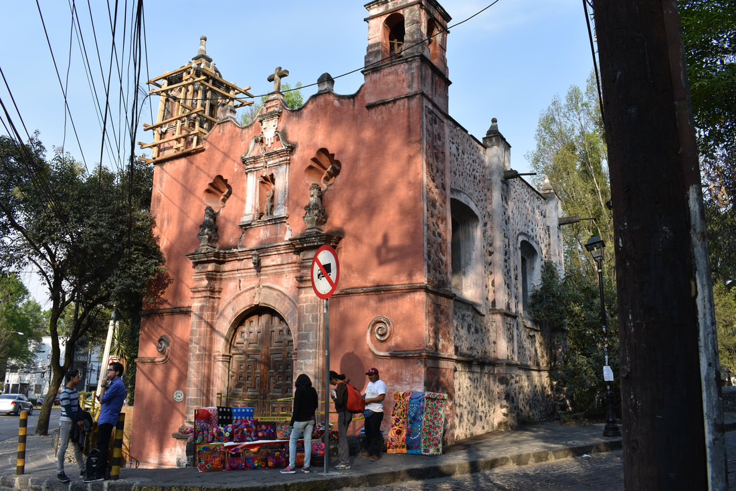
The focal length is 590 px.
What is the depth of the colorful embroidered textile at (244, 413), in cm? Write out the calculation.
Edge pixels: (232, 413), (253, 411)
Physical size ≈ 38.5 cm
Apparent size = sqrt((253 - 232)^2 + (413 - 411)^2) = 21 px
Depth = focal length * physical size / apparent size = 590 * 38.5 / 21 = 1081.7 cm
